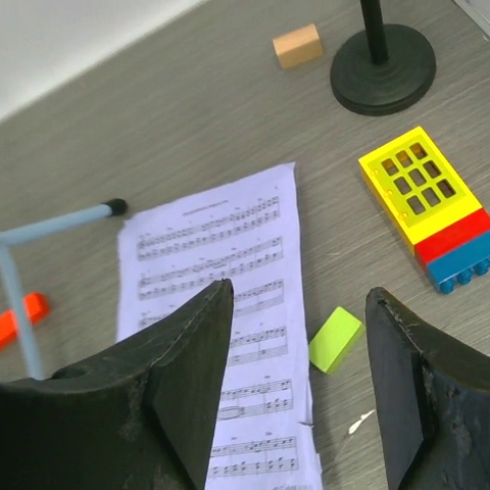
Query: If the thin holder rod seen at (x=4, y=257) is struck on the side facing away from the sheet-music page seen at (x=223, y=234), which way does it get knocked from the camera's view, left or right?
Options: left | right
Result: right
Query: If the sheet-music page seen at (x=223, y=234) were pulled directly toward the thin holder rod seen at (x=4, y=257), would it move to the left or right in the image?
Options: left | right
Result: left
